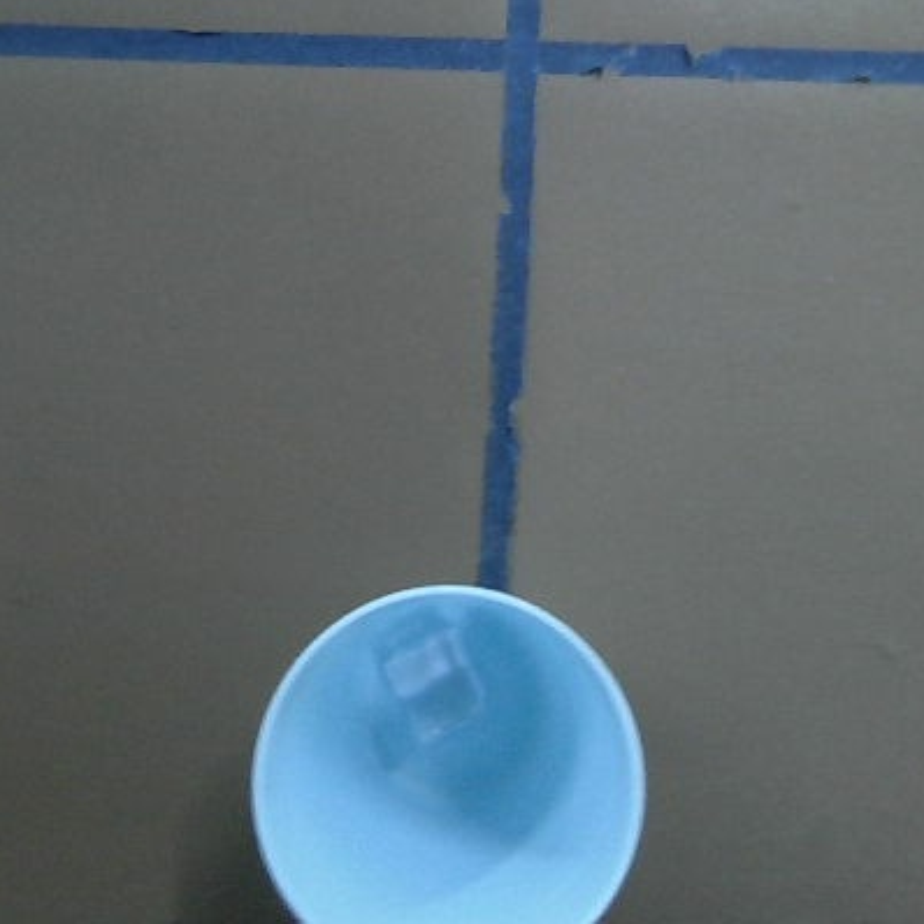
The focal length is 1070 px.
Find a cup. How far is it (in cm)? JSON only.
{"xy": [449, 778], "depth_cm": 28.5}
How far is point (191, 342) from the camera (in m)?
0.310
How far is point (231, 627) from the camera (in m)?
0.300
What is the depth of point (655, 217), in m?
0.309
